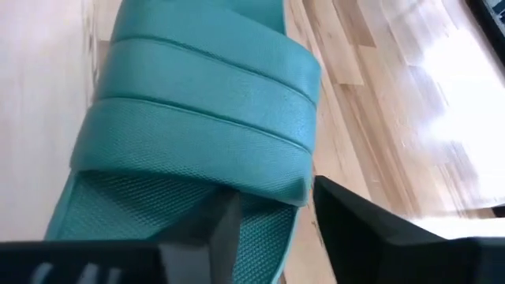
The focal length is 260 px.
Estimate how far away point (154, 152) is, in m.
0.08
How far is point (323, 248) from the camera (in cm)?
16.6
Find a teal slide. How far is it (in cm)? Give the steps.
Location: (199, 123)
Endpoints: (92, 104), (311, 153)
Apparent size = sqrt((311 - 92)^2 + (153 - 104)^2) = 224 px
Actual size: about 8.5 cm
Depth = focal length * actual size / apparent size = 260 * 8.5 / 224 = 9.9 cm
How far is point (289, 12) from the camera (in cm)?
24.2
